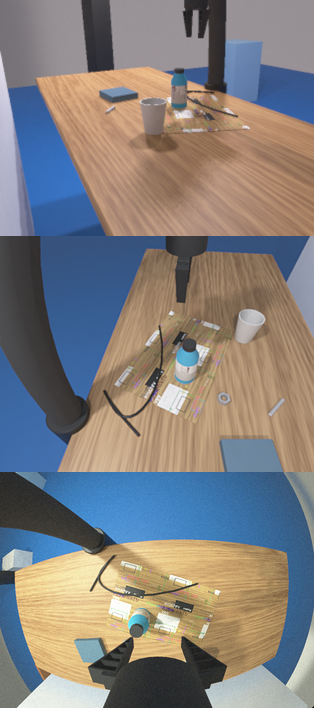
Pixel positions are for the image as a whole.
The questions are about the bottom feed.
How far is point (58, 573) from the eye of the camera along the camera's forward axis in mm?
358

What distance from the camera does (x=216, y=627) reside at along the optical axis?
1.262ft

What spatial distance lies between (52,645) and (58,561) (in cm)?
38.8

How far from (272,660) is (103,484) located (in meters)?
4.05

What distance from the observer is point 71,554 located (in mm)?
354

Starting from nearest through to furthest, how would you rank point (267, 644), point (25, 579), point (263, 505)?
point (25, 579) → point (267, 644) → point (263, 505)

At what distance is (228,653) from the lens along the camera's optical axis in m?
0.40

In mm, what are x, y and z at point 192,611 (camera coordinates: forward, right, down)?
(376, 115, 70)

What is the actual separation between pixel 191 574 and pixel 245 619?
287 mm

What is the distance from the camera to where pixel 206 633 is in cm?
38.6

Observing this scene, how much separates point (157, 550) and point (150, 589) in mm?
121

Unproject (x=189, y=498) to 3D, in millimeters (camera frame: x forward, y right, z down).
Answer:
(1104, 370, -1040)

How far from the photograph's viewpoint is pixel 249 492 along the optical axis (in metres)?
1.08

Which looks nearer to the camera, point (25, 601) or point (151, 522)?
point (25, 601)

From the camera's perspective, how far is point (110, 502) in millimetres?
1093

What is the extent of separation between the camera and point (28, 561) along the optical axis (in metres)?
1.03

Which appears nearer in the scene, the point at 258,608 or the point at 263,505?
the point at 258,608
